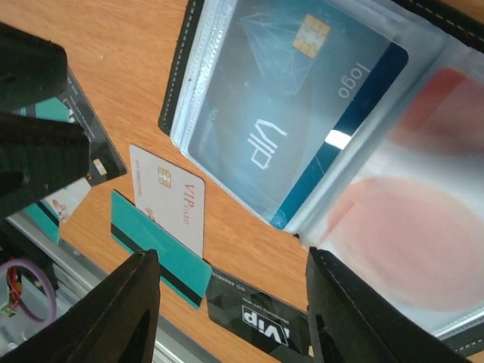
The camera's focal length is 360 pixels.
What's the camera depth reading for the blue card at (302, 72)?
0.112 metres
For alignment with the black VIP card at (254, 315), is a left correction of the hand required? True or false?
false
Left or right: where is the blue card at (302, 72) relative to the jaws?
right
Report the distance the black VIP card at (254, 315) lies ahead of the fingertips along the gripper's heading.
0.070 metres
Tool frame: the black VIP card at (254, 315)'s up/down offset from the tool axis?
0.107 metres down
